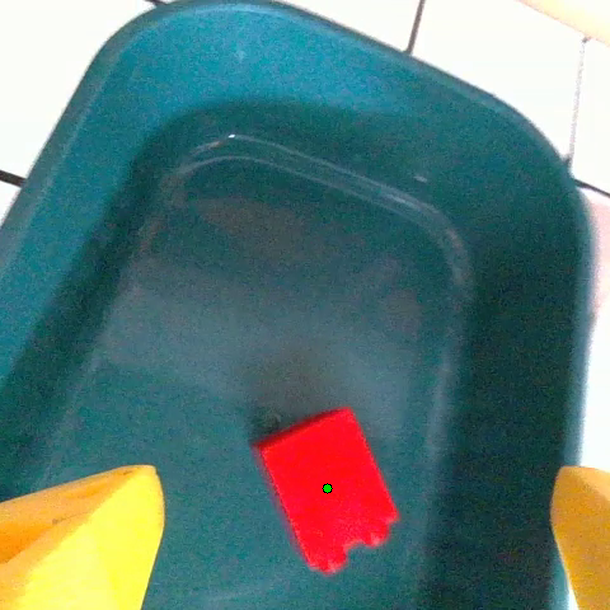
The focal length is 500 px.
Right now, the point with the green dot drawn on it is 66 mm from the gripper tips.
